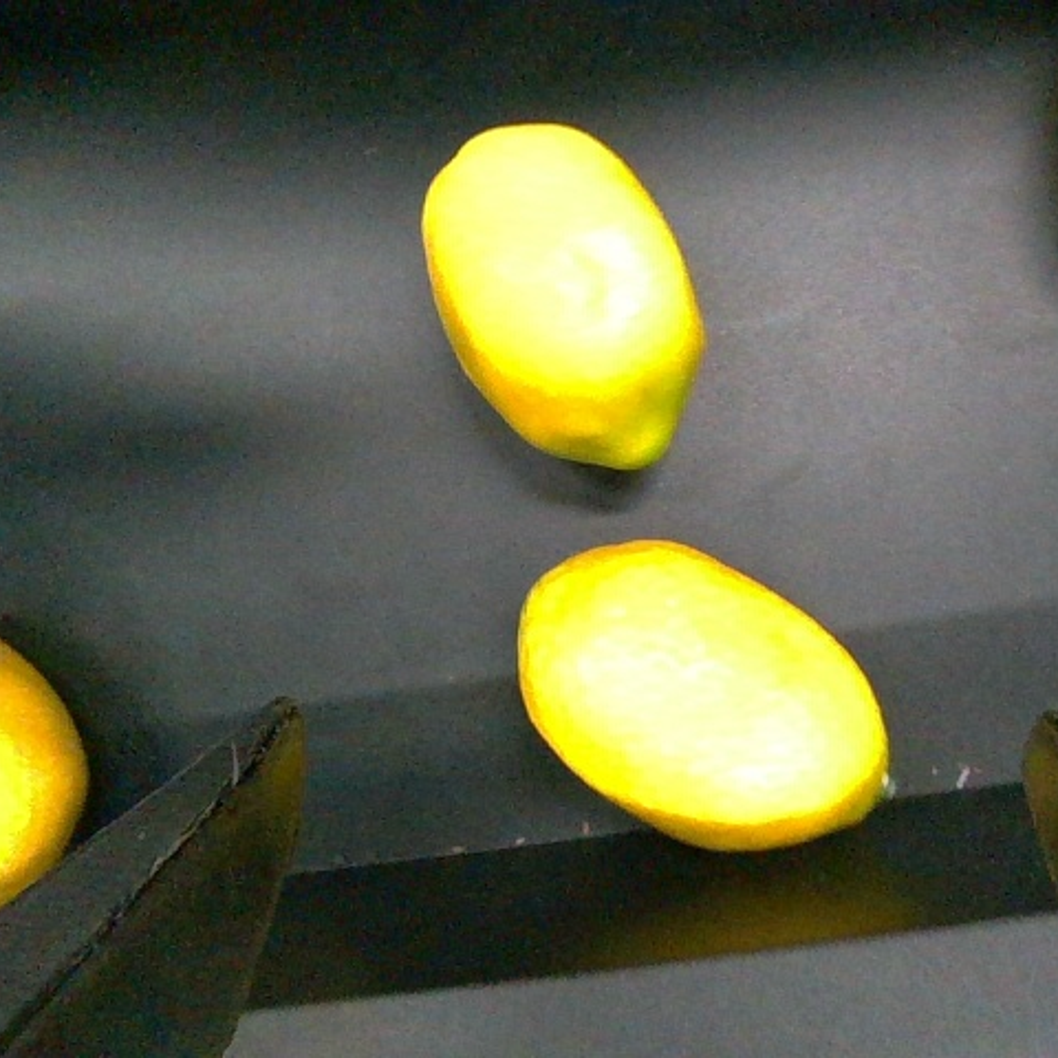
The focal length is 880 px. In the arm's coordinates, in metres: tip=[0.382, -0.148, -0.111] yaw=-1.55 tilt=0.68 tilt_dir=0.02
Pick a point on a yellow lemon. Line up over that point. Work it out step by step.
Yellow lemon: pixel (702, 695)
Spot straight below the gripper: (628, 711)
Gap right in the picture ≈ 0.014 m
Gap up in the picture ≈ 0.004 m
Picture right, in the arm's axes = (cos(yaw), sin(yaw)) = (cos(-1.55), sin(-1.55)) = (0.021, -1.000)
Picture up, in the arm's axes = (-sin(yaw), cos(yaw)) = (1.000, 0.021)
Move = gap right × picture right + gap up × picture up = 0.014 × (0.021, -1.000) + 0.004 × (1.000, 0.021) = (0.004, -0.014) m
Goal = tip + move = (0.382, -0.148) + (0.004, -0.014) = (0.386, -0.162) m
Distance to move = √(0.004² + (-0.014)²) = 0.015 m
Already lined up (within 0.02 m)? 0.015 < 0.02, so yes
